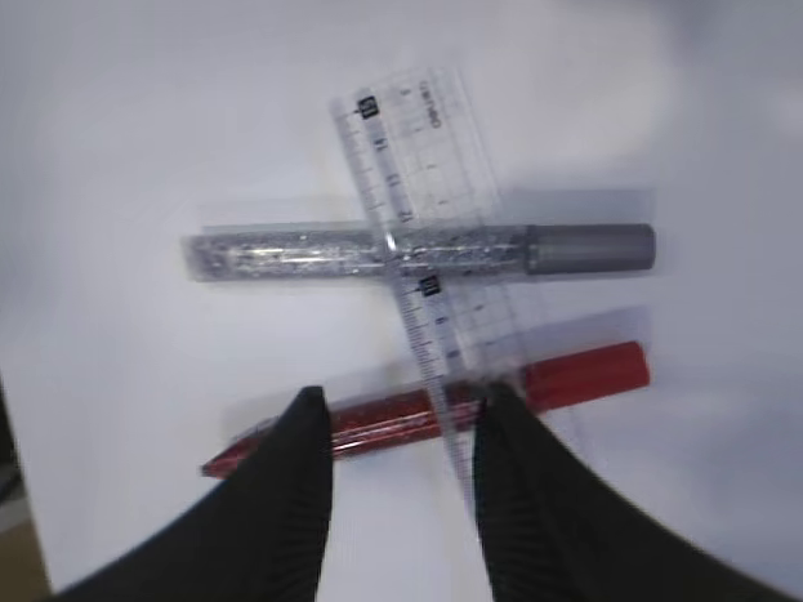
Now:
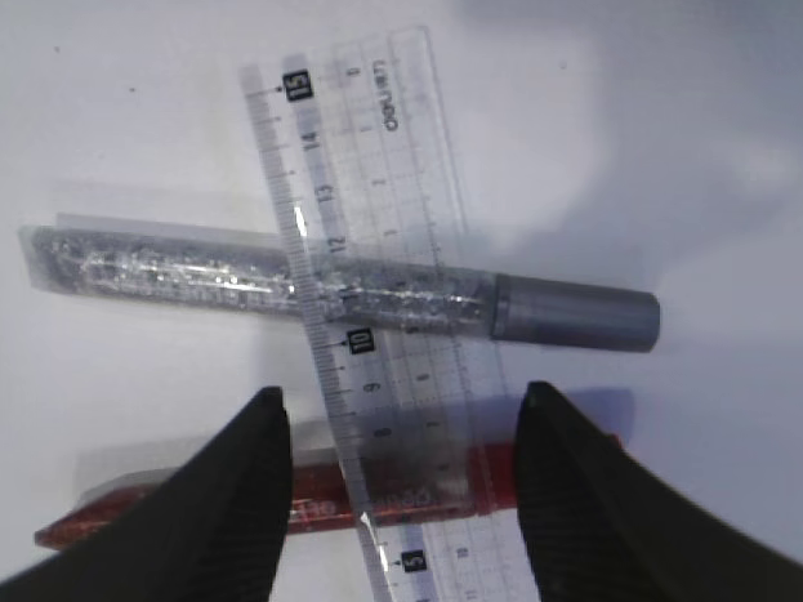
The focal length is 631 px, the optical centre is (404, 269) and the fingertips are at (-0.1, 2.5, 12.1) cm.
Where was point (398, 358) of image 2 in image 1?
[459, 295]
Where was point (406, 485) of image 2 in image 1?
[475, 394]
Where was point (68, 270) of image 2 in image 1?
[218, 261]
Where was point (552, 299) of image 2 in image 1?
[570, 239]
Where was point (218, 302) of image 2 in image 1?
[325, 271]
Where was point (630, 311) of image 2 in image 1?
[631, 241]
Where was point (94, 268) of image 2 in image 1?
[236, 258]
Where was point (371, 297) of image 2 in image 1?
[434, 252]
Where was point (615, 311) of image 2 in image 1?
[619, 238]
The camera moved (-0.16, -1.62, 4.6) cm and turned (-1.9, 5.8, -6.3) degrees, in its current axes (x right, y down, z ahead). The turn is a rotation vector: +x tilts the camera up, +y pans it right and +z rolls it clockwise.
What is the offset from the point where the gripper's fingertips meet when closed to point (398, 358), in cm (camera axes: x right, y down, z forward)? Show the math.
Same point in image 1: (459, 295)
Lens distortion: small
Corrected for the turn = (459, 295) rotated by (1.9, -5.8, 6.3) degrees = (393, 276)
Shift in y = 276 - 358 = -82 px
Pixels from centre = 276 - 269 = 7 px
Depth = (focal length * move down - pixels from centre * move ahead) / shift = (631 * (-1.62) - 7 * 4.6) / (-82) = (-1022.22 - 32.2) / (-82) = -1054.42 / (-82) = 12.9 cm
Right of the camera = (x - centre x) * depth / focal length = (398 - 404) * 12.9 / 631 = -0.1 cm
Down from the camera = (y - centre y) * depth / focal length = (358 - 269) * 12.9 / 631 = 1.8 cm
Offset = (right, down, depth) - fingertips = (-0.1, 1.8, 12.9) - (-0.1, 2.5, 12.1) = (0.0, -0.7, 0.8) cm
Between the fingers? maybe
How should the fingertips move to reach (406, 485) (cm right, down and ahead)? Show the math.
Same point in image 1: (475, 394)
Lens distortion: small
Corrected for the turn = (475, 394) rotated by (1.9, -5.8, 6.3) degrees = (398, 375)
Shift in y = 375 - 485 = -110 px
Pixels from centre = 375 - 269 = 106 px
Depth = (focal length * move down - pixels from centre * move ahead) / shift = (631 * (-1.62) - 106 * 4.6) / (-110) = (-1022.22 - 487.6) / (-110) = -1509.82 / (-110) = 13.7 cm
Right of the camera = (x - centre x) * depth / focal length = (406 - 404) * 13.7 / 631 = 0.0 cm
Down from the camera = (y - centre y) * depth / focal length = (485 - 269) * 13.7 / 631 = 4.7 cm
Offset = (right, down, depth) - fingertips = (0.0, 4.7, 13.7) - (-0.1, 2.5, 12.1) = (0.1, 2.2, 1.6) cm
Between the fingers? no
